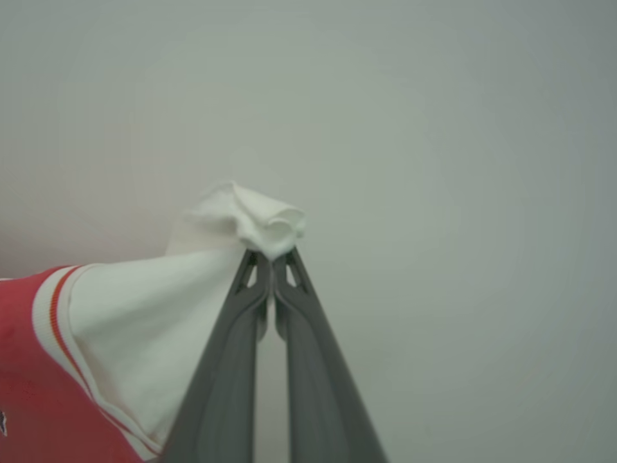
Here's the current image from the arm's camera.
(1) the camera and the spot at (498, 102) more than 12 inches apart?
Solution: no
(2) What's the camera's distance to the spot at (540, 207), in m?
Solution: 0.271
